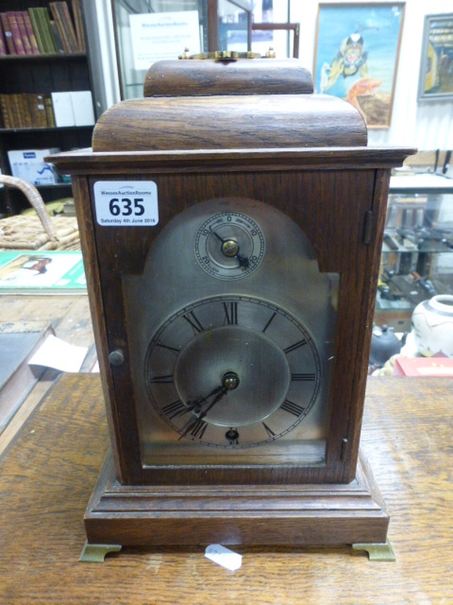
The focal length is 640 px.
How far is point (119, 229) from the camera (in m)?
0.42
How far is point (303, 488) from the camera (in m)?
0.47
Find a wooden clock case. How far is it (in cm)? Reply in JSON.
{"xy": [346, 240], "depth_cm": 41.9}
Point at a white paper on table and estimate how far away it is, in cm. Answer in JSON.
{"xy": [59, 355], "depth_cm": 70.1}
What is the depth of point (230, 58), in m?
0.44
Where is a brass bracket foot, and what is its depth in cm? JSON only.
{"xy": [97, 552], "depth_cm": 47.0}
